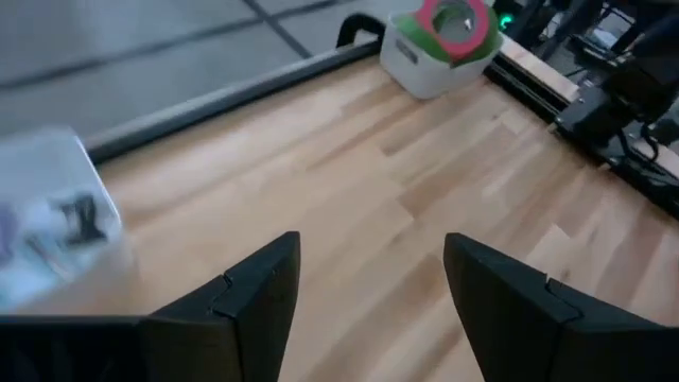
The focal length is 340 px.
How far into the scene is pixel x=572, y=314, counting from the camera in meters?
0.059
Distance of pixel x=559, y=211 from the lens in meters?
0.548
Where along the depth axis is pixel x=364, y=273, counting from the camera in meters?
0.401
